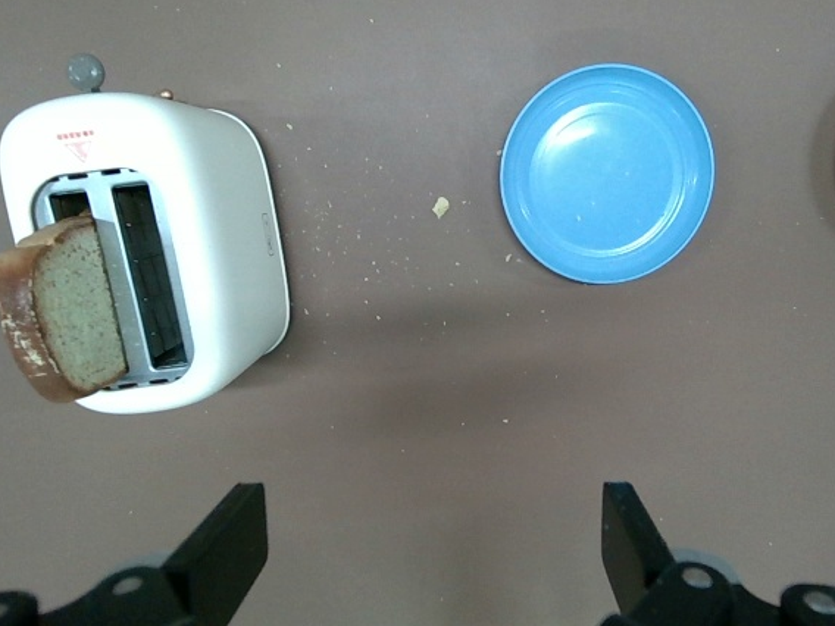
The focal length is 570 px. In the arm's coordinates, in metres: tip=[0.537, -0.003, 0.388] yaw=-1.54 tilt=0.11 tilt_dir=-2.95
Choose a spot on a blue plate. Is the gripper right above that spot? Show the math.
Blue plate: at (609, 163)
Spot straight below the gripper: (454, 263)
Error right in the picture ≈ 0.148 m
Error up in the picture ≈ 0.091 m
Picture right, in the arm's axes = (cos(yaw), sin(yaw)) = (cos(-1.54), sin(-1.54)) = (0.031, -1.000)
Picture up, in the arm's axes = (-sin(yaw), cos(yaw)) = (1.000, 0.031)
Move = error right × picture right + error up × picture up = 0.148 × (0.031, -1.000) + 0.091 × (1.000, 0.031) = (0.096, -0.145) m
Target = tip + move = (0.537, -0.003) + (0.096, -0.145) = (0.633, -0.148) m
Length of the move = √(0.096² + (-0.145)²) = 0.174 m
Lined up (within 0.02 m)? 0.174 ≥ 0.02, so no
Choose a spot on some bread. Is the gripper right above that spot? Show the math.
Bread: at (53, 291)
Spot straight below the gripper: (454, 263)
Error right in the picture ≈ -0.232 m
Error up in the picture ≈ 0.026 m (measured parallel to the ground, though from here the point appears below the landing spot)
Picture right, in the arm's axes = (cos(yaw), sin(yaw)) = (cos(-1.54), sin(-1.54)) = (0.031, -1.000)
Picture up, in the arm's axes = (-sin(yaw), cos(yaw)) = (1.000, 0.031)
Move = error right × picture right + error up × picture up = -0.232 × (0.031, -1.000) + 0.026 × (1.000, 0.031) = (0.019, 0.233) m
Target = tip + move = (0.537, -0.003) + (0.019, 0.233) = (0.556, 0.230) m
Length of the move = √(0.019² + 0.233²) = 0.234 m
Lined up (within 0.02 m)? 0.234 ≥ 0.02, so no
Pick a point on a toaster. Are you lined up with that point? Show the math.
Toaster: at (168, 174)
Spot straight below the gripper: (454, 263)
Error right in the picture ≈ -0.184 m
Error up in the picture ≈ 0.092 m
Picture right, in the arm's axes = (cos(yaw), sin(yaw)) = (cos(-1.54), sin(-1.54)) = (0.031, -1.000)
Picture up, in the arm's axes = (-sin(yaw), cos(yaw)) = (1.000, 0.031)
Move = error right × picture right + error up × picture up = -0.184 × (0.031, -1.000) + 0.092 × (1.000, 0.031) = (0.086, 0.187) m
Target = tip + move = (0.537, -0.003) + (0.086, 0.187) = (0.623, 0.184) m
Length of the move = √(0.086² + 0.187²) = 0.206 m
Lined up (within 0.02 m)? 0.206 ≥ 0.02, so no
